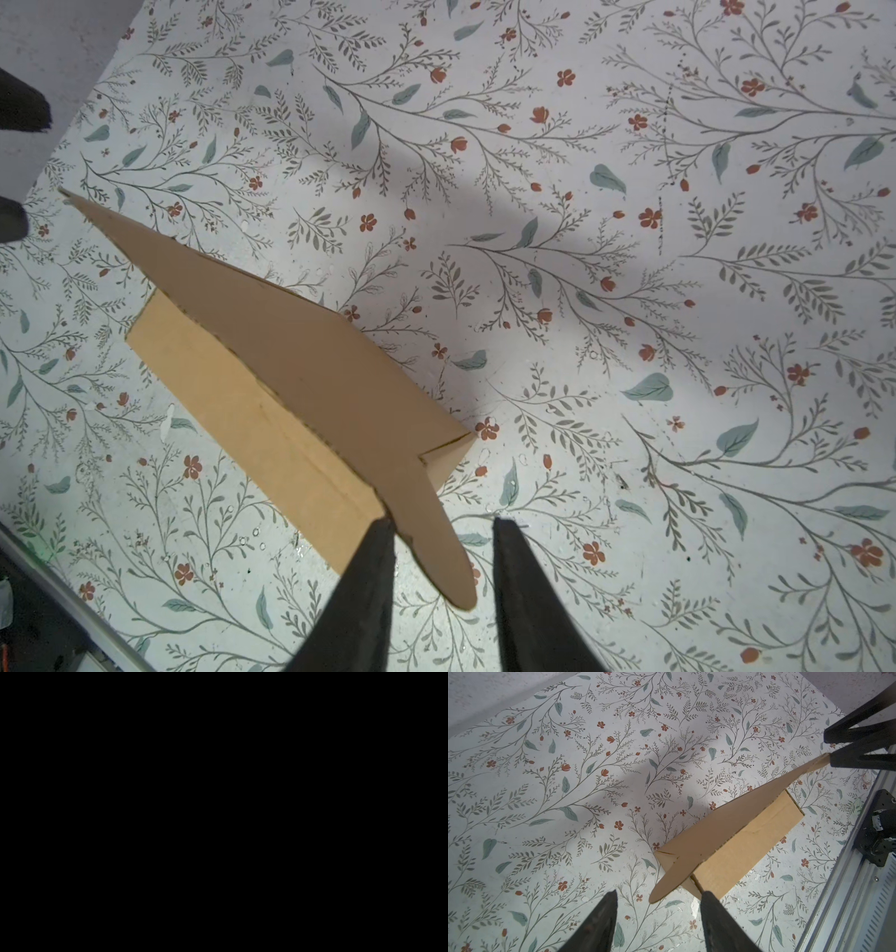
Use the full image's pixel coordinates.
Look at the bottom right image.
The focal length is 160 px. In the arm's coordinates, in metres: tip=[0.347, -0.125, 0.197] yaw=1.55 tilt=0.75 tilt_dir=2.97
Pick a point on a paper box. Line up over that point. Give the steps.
Paper box: pixel (751, 839)
Spot straight below the gripper: (646, 871)
Error right in the picture ≈ 0.099 m
Error up in the picture ≈ 0.039 m
Picture right, in the arm's axes = (cos(yaw), sin(yaw)) = (cos(1.55), sin(1.55)) = (0.021, 1.000)
Picture up, in the arm's axes = (-sin(yaw), cos(yaw)) = (-1.000, 0.021)
Move = error right × picture right + error up × picture up = 0.099 × (0.021, 1.000) + 0.039 × (-1.000, 0.021) = (-0.037, 0.100) m
Goal = tip + move = (0.347, -0.125) + (-0.037, 0.100) = (0.310, -0.025) m
Distance to move = √((-0.037)² + 0.100²) = 0.107 m
Lined up before moving (within 0.02 m)? 0.107 ≥ 0.02, so no
